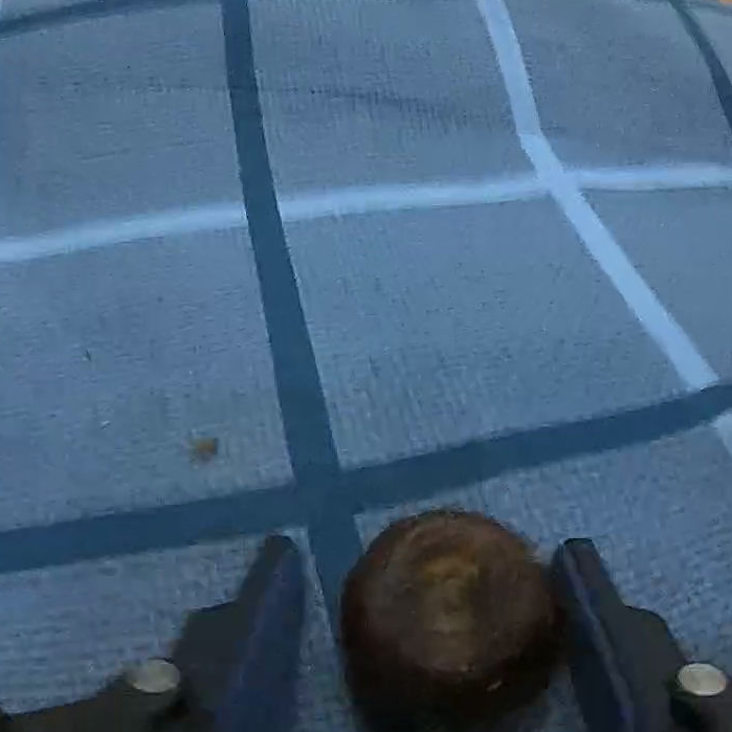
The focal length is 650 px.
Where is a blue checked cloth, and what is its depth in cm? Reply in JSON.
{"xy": [517, 245], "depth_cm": 19.9}
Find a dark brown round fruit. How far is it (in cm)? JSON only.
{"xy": [447, 610], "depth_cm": 10.2}
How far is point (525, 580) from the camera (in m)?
0.106
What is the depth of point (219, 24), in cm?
20.8
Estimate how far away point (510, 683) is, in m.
0.100
